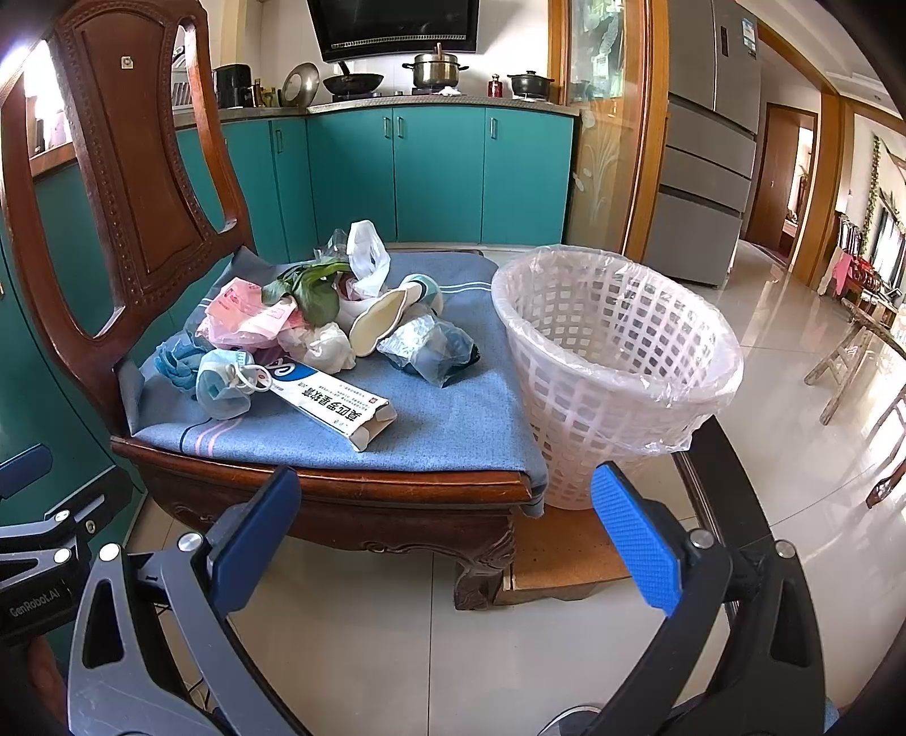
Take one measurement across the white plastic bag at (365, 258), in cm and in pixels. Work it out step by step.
Physical size: about 3.6 cm
Edge pixels: (349, 261), (389, 256)
Size in the image = sqrt((389 - 349)^2 + (261 - 256)^2) = 40 px
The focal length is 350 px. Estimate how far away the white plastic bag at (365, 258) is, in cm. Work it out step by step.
Distance from the camera = focal length * physical size / size in the image = 350 * 3.6 / 40 = 31.5 cm
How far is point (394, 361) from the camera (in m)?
0.294
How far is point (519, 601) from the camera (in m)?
0.463
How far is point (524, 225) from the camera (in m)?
1.582
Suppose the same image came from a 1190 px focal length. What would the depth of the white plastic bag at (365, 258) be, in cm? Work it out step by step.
Distance from the camera = focal length * physical size / size in the image = 1190 * 3.6 / 40 = 107.1 cm
